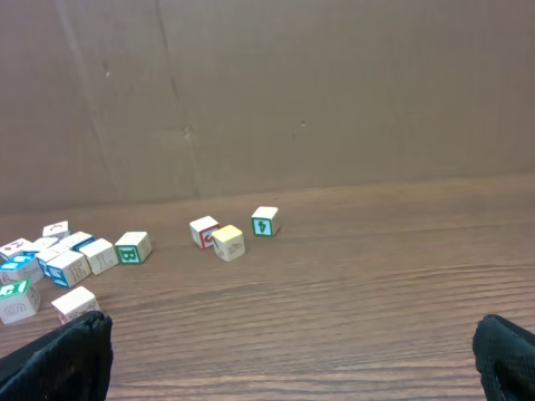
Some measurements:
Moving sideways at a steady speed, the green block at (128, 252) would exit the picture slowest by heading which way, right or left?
right
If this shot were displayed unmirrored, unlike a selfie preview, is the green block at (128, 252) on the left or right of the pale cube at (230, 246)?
left
